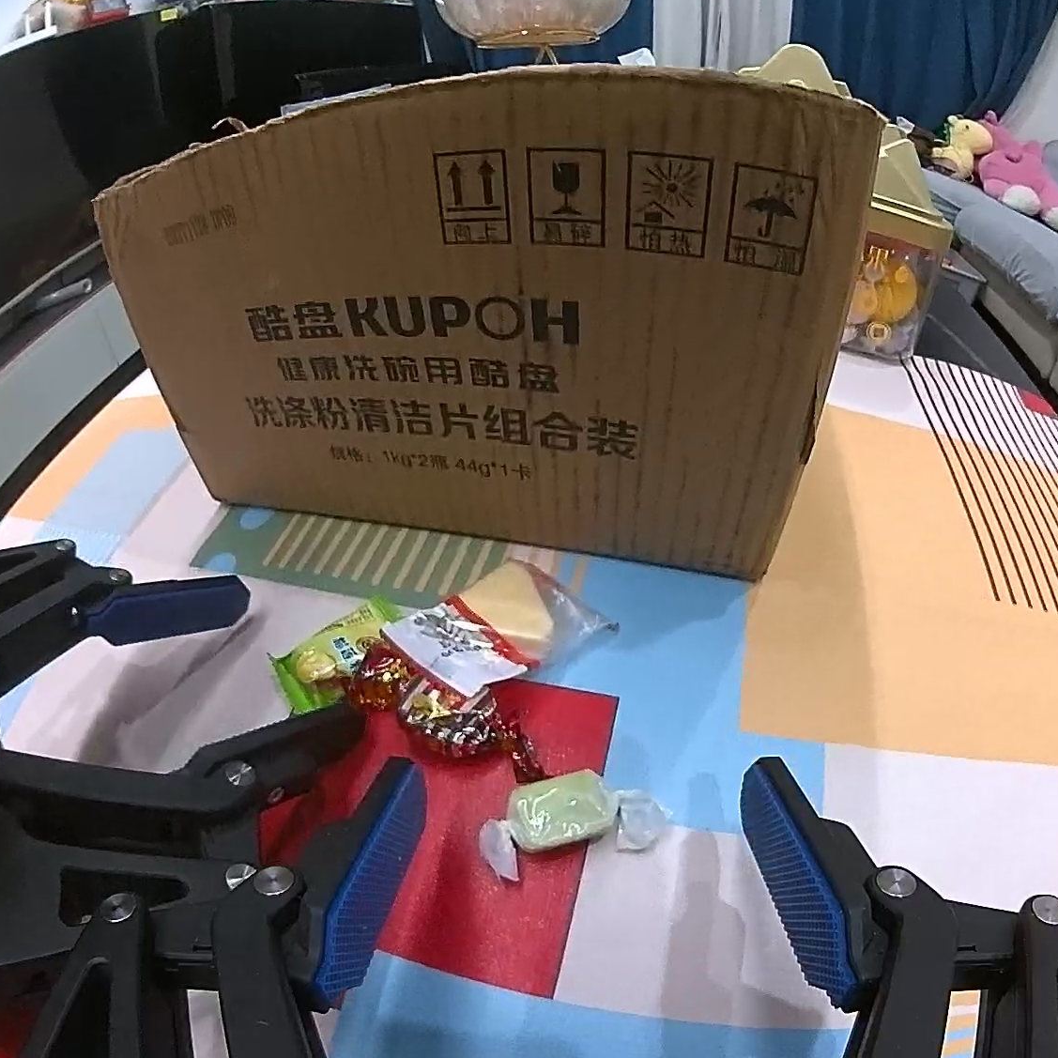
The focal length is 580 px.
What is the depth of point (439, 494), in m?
0.191
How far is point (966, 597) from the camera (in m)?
0.193
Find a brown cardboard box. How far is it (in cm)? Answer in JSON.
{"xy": [546, 306], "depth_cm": 12.7}
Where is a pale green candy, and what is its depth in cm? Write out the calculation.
Pixel: (573, 806)
Edge pixels: (508, 824), (616, 797)
Span in pixels = sqrt((616 - 508)**2 + (824 - 797)**2) = 111 px
Actual span ~ 2.8 cm
Distance = focal length * actual span / span in pixels = 580 * 2.8 / 111 = 14.6 cm
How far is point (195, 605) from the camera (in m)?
0.154
